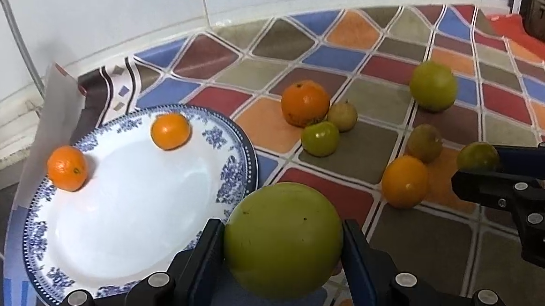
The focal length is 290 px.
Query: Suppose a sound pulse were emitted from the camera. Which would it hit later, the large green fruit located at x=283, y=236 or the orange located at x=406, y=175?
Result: The orange.
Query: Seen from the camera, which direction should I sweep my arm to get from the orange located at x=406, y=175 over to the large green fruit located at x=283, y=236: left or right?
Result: Left.
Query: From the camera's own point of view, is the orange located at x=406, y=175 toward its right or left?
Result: Right.
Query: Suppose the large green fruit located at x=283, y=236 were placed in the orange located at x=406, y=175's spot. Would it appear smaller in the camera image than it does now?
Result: Yes.
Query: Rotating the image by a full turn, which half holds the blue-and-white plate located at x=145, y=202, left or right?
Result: Left.
